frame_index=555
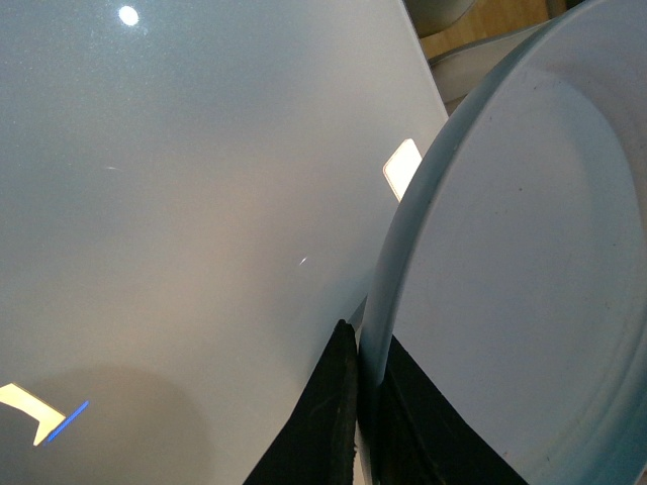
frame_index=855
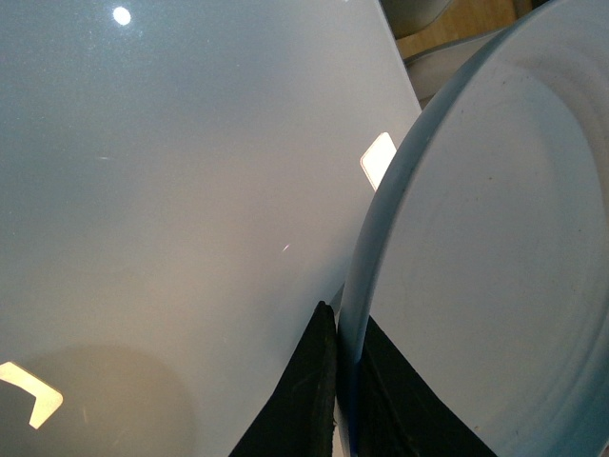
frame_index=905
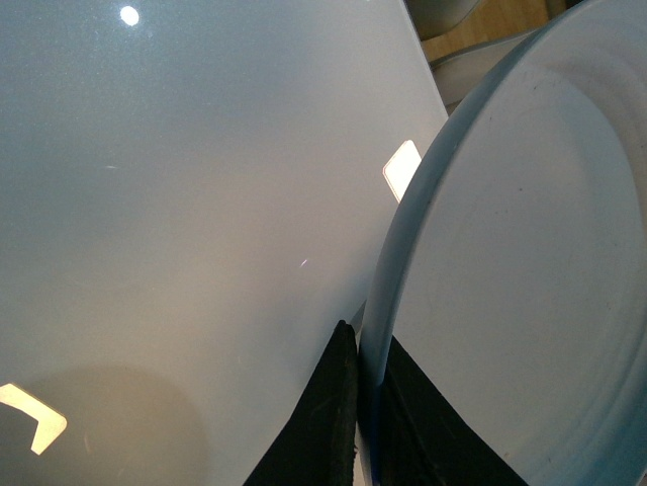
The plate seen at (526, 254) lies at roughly 0.141 m from the camera.
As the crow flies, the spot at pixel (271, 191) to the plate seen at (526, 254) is 0.314 m.
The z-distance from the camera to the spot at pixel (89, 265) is 0.321 m.
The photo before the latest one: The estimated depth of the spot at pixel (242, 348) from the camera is 0.417 m.
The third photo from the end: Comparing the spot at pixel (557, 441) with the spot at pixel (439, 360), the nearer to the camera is the spot at pixel (439, 360).
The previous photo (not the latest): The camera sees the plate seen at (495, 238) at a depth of 0.141 m.
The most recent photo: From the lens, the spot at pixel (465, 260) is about 0.122 m away.
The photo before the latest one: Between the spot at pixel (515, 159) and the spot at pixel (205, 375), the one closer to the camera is the spot at pixel (515, 159).
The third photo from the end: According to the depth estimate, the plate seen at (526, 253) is 0.140 m from the camera.
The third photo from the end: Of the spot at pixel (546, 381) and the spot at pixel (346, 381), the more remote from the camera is the spot at pixel (546, 381).
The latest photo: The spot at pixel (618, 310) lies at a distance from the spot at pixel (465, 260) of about 0.115 m.
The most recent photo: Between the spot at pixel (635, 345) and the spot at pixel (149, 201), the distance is 0.351 m.
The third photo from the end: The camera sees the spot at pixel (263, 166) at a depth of 0.416 m.
